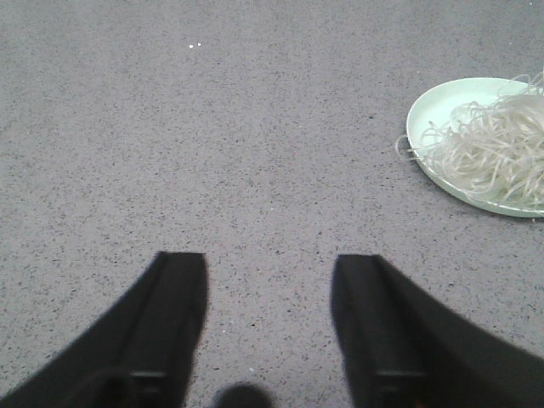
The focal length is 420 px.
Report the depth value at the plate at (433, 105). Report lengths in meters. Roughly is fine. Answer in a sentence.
The camera is 0.45 m from the plate at (433, 105).

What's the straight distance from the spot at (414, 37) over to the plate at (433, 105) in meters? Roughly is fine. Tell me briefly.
0.16 m

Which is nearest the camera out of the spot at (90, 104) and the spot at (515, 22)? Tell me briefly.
Going with the spot at (90, 104).

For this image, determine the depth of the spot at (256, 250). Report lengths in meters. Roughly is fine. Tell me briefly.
Roughly 0.35 m from the viewpoint.

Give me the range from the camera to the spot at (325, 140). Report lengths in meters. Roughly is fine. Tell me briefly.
Somewhere near 0.44 m.

